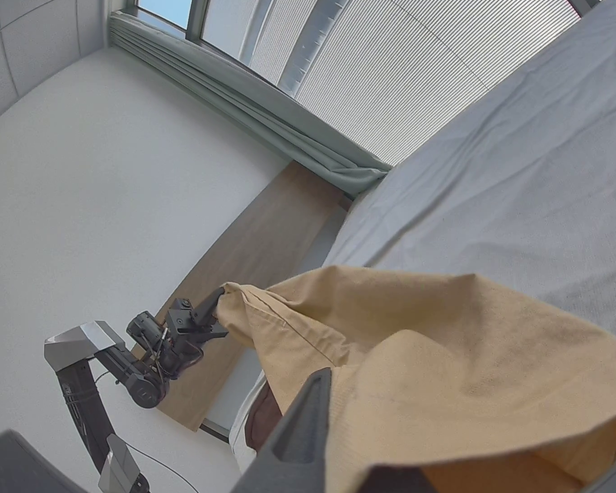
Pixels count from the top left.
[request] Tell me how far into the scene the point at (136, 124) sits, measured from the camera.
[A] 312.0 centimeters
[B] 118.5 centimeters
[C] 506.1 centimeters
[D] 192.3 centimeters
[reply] B
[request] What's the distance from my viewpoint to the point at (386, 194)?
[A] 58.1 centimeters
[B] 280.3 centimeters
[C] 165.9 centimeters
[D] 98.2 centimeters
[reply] D
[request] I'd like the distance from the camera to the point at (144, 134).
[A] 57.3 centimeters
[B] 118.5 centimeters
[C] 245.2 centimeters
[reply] B
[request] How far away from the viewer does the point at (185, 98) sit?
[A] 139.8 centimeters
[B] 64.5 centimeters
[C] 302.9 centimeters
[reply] A
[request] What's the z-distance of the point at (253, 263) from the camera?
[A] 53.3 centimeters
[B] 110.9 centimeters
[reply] B
